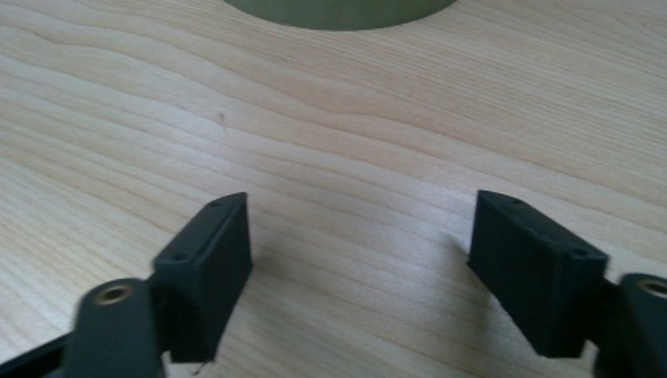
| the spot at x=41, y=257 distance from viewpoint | 4 inches |
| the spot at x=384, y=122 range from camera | 5 inches |
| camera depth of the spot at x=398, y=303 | 4 inches |
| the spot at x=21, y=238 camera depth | 4 inches |
